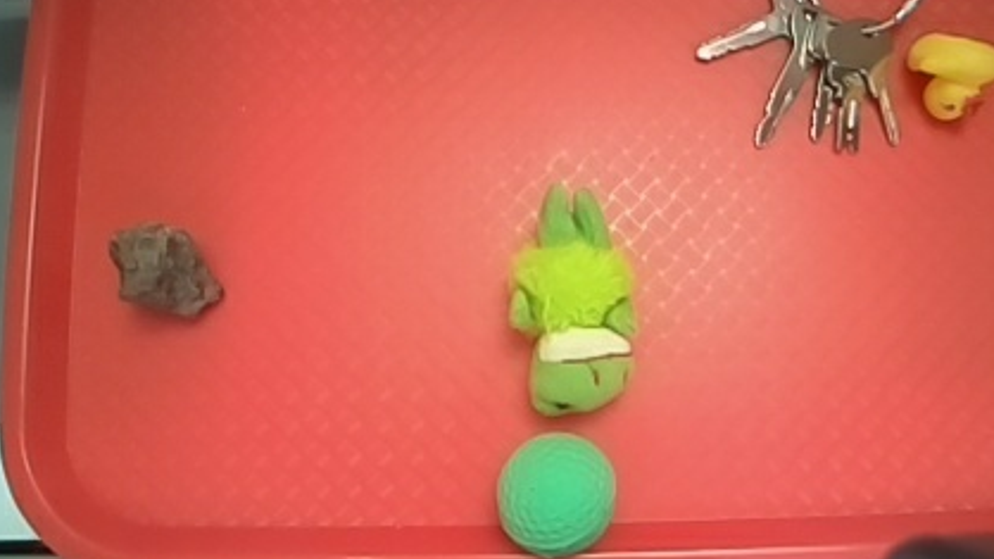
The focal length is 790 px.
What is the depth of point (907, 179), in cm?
29.5
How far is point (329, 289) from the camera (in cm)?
29.0
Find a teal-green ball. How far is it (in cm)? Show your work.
Pixel: (557, 491)
Edges: (556, 434), (556, 557)
Apparent span = 557 - 434 = 123 px
Physical span: about 4.0 cm
Distance = focal length * physical span / apparent span = 790 * 4.0 / 123 = 25.7 cm
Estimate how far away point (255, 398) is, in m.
0.287
